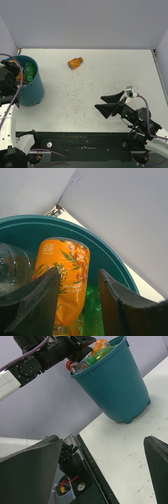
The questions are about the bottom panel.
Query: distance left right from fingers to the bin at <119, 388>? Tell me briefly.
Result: Should be 2.0 in right.
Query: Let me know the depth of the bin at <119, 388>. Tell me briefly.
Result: The depth is 20.2 in.
